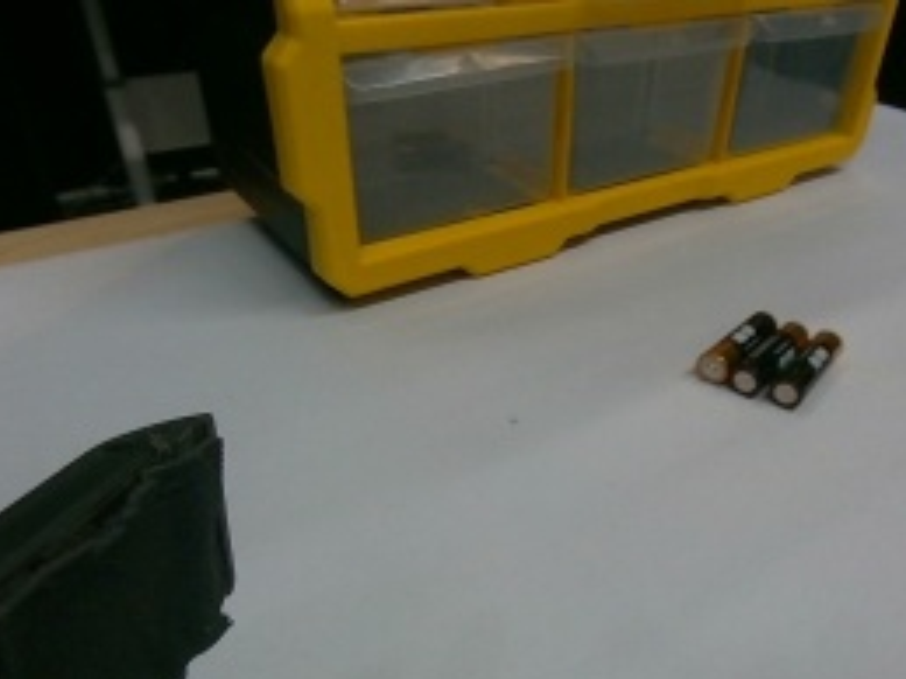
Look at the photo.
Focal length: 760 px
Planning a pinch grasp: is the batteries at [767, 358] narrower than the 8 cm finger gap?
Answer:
yes
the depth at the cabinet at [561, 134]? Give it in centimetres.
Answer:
37.9 cm
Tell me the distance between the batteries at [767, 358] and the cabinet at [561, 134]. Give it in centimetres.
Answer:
15.8 cm
